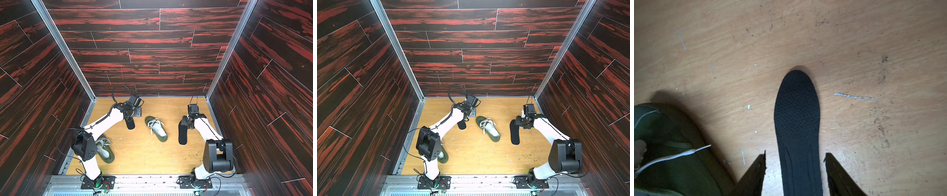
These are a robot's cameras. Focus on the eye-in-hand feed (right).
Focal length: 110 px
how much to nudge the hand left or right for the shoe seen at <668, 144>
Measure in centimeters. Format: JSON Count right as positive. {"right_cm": -19.5}
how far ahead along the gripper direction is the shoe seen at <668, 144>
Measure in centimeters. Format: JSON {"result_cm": 5.9}
